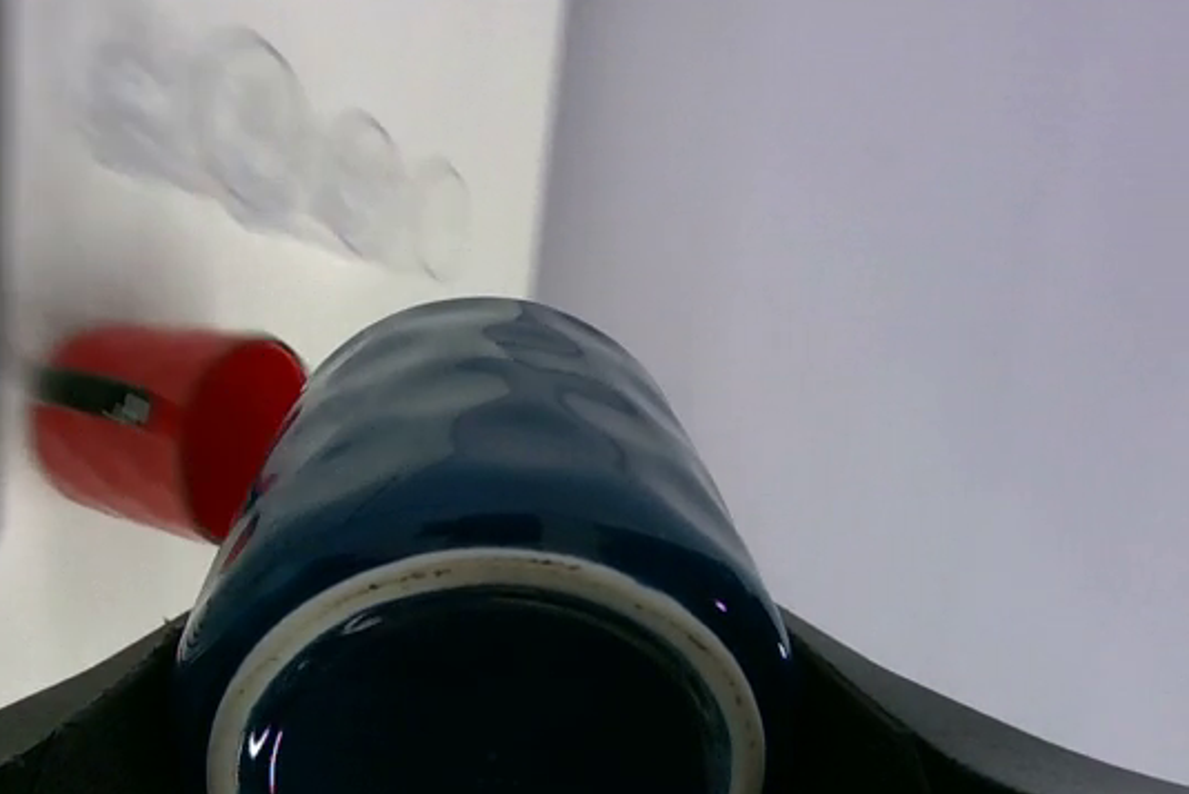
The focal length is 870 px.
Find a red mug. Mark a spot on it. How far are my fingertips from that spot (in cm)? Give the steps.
Where the fingertips would meet: pixel (480, 612), depth ≈ 14.9 cm
Red mug: pixel (154, 421), depth ≈ 31.7 cm
Ahead = object depth - fingertip depth = 31.7 - 14.9 = 16.8 cm
Right of the fingertips ≈ -12.1 cm
Down from the fingertips ≈ -4.9 cm
Distance = sqrt(ahead^2 + right^2 + down^2) = sqrt(16.8^2 + (-12.1)^2 + (-4.9)^2) = 21.3 cm
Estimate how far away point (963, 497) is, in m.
0.75
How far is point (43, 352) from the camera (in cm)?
35.4
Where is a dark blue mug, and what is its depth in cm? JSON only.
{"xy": [485, 639], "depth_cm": 10.4}
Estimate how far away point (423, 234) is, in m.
0.62
